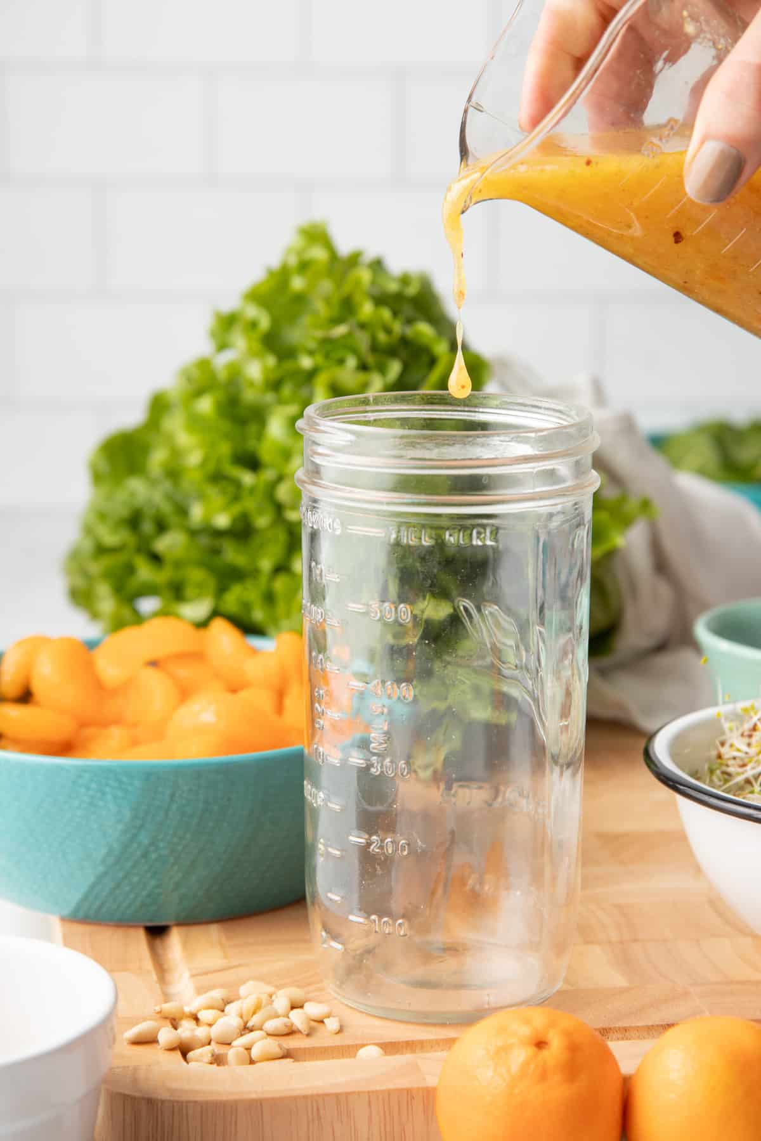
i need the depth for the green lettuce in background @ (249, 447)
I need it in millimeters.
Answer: Estimated at 876 millimeters.
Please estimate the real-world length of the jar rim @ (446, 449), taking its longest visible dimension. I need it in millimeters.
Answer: 82 millimeters end to end.
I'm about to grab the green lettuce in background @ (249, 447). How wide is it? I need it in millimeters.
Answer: Looks like 204 millimeters.
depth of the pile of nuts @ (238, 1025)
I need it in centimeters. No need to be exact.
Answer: Around 59 centimeters.
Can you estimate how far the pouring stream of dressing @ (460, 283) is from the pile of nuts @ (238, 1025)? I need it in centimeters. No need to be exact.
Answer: Close to 22 centimeters.
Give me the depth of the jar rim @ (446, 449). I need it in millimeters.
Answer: Roughly 611 millimeters.
